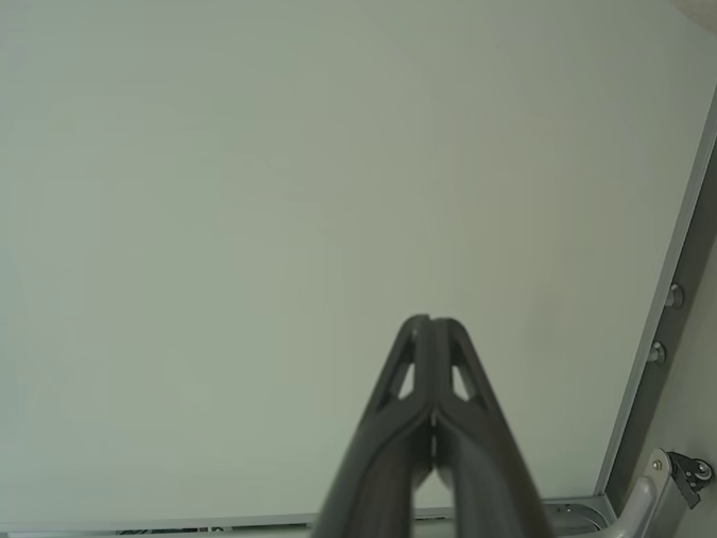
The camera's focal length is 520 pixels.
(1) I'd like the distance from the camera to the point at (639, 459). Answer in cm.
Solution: About 86.6 centimetres.
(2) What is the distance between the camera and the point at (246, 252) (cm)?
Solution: About 67.0 centimetres.
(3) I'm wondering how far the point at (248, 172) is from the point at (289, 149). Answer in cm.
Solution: About 5.6 centimetres.
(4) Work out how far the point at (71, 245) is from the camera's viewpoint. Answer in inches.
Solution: About 26.0 inches.
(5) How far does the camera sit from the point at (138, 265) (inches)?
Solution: About 26.6 inches.
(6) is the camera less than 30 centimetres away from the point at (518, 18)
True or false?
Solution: False.
